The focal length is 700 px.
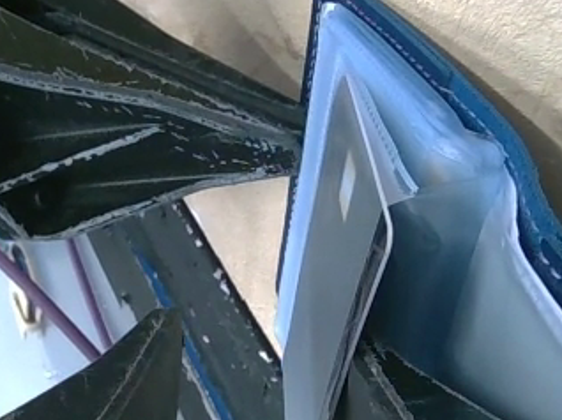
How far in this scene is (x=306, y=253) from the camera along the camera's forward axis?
15.7 cm

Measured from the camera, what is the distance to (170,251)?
12.25 inches

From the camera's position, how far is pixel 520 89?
122mm

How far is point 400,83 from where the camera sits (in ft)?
0.428

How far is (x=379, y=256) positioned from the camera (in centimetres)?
12.1

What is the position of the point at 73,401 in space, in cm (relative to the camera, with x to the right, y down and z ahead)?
(-2.8, 2.5, 9.0)

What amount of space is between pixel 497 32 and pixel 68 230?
12.0 centimetres

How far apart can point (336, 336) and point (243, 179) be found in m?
0.058

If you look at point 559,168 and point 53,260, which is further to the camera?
point 53,260

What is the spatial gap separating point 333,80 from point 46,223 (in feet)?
0.293

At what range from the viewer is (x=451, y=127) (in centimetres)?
12.0

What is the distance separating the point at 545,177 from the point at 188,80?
0.269 feet

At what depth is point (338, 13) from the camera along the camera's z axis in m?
0.154

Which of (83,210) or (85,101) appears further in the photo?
(83,210)

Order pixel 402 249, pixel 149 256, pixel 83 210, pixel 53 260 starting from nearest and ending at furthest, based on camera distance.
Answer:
pixel 402 249 → pixel 83 210 → pixel 149 256 → pixel 53 260

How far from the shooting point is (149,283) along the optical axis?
0.337 m

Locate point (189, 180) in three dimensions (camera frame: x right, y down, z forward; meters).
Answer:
(-0.024, -0.007, 0.181)

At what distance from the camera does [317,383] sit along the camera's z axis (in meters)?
0.148

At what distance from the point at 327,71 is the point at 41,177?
0.249ft

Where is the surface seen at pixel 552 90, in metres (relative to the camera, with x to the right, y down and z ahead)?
(0.045, -0.020, 0.117)

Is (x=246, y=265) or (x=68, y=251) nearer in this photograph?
(x=246, y=265)

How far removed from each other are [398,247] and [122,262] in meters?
0.274

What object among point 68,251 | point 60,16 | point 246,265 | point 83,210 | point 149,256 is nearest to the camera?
point 60,16
